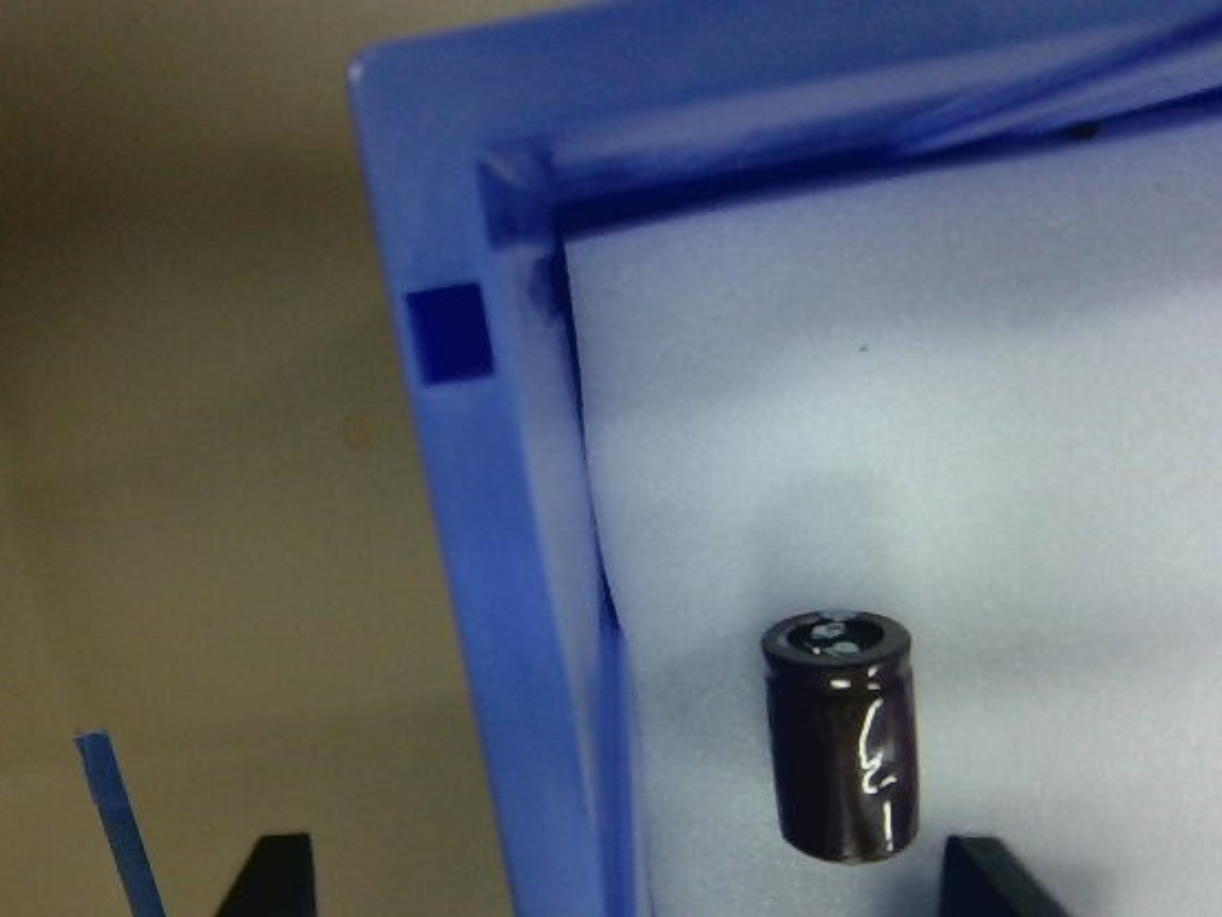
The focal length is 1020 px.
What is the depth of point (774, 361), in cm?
21.0
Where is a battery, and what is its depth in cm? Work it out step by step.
Pixel: (840, 734)
Edge pixels: (834, 613), (851, 862)
Span in the image = √((851 - 834)² + (862 - 613)²) = 250 px
Real span ≈ 5.0 cm
Distance = focal length × real span / span in the image = 1020 × 5.0 / 250 = 20.4 cm
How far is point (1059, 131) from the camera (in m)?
0.19
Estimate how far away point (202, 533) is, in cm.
25.9
